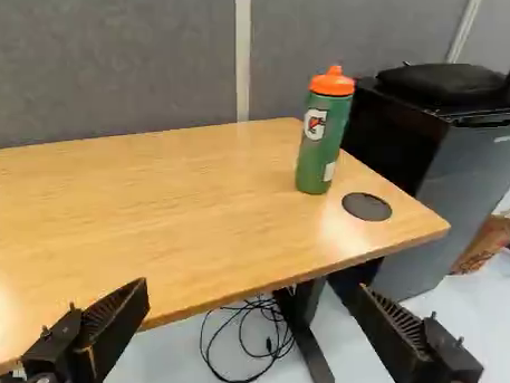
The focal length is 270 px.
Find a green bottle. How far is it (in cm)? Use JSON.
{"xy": [332, 88], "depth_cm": 40.2}
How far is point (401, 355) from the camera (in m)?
0.129
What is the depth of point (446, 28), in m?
0.918
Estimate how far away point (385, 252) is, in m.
0.435
